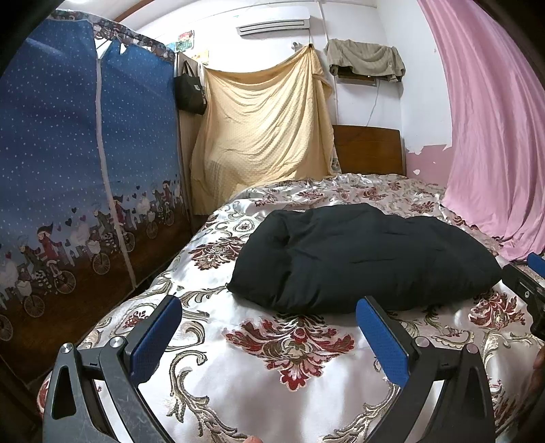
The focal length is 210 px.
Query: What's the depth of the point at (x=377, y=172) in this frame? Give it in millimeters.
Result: Depth: 1752 millimeters.
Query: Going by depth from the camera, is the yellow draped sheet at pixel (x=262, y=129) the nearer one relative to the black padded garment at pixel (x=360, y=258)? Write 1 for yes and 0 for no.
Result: 0
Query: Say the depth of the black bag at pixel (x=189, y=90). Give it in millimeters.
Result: It's 1157 millimeters away.
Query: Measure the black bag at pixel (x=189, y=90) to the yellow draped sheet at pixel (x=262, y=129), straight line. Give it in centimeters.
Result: ~65.7 centimeters
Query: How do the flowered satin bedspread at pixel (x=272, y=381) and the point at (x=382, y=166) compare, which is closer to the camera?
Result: The flowered satin bedspread at pixel (x=272, y=381) is closest.
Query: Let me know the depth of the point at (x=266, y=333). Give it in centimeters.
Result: The point at (x=266, y=333) sits about 25.1 centimeters away.
